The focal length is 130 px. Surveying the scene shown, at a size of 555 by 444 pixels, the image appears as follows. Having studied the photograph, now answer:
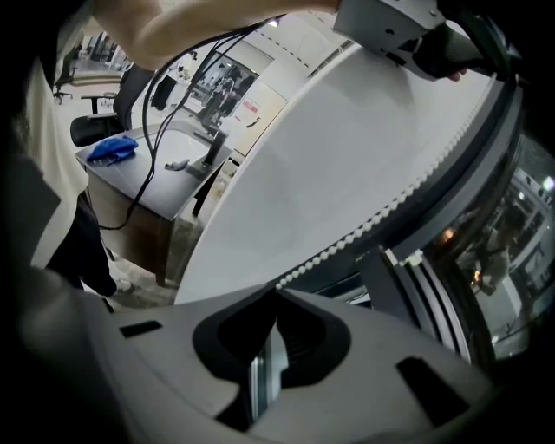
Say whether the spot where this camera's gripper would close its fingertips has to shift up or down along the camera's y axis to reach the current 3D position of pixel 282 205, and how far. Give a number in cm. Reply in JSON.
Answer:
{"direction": "up", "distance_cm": 7.5}

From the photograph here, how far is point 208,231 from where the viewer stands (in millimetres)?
221

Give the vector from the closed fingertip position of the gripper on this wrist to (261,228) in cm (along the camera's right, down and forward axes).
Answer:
(-2.1, -3.9, 11.4)

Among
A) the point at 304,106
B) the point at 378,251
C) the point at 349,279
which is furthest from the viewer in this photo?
the point at 349,279

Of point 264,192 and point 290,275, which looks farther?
point 290,275

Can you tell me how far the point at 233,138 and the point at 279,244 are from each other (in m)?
1.533

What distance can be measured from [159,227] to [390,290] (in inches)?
23.60

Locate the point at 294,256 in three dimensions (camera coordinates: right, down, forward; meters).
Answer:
(0.037, 0.081, 0.285)

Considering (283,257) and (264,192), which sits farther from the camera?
(283,257)

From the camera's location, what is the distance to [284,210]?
196 mm

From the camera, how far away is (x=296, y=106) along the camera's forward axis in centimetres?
10.6

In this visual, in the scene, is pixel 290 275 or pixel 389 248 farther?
pixel 290 275

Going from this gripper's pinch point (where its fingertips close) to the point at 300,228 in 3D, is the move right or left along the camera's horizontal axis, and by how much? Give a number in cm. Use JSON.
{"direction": "right", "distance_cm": 4.7}

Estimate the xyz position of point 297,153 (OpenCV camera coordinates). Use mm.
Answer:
(23, -78, 139)

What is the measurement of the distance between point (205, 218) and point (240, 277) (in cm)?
113.2

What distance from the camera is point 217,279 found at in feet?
1.198

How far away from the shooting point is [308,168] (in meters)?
0.153

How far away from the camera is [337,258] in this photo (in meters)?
0.252

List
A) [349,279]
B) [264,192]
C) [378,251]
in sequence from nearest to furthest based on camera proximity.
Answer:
[264,192] < [378,251] < [349,279]

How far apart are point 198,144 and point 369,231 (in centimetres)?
96.5

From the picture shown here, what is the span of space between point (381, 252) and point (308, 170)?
0.220 metres

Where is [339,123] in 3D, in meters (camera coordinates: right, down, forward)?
(0.068, -0.107, 0.116)

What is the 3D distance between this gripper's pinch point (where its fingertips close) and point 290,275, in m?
0.241

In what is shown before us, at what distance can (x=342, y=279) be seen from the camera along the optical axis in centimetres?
32.1

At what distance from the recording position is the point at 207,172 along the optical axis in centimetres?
54.0

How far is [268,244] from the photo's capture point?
0.820 feet

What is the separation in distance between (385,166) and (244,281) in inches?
16.98
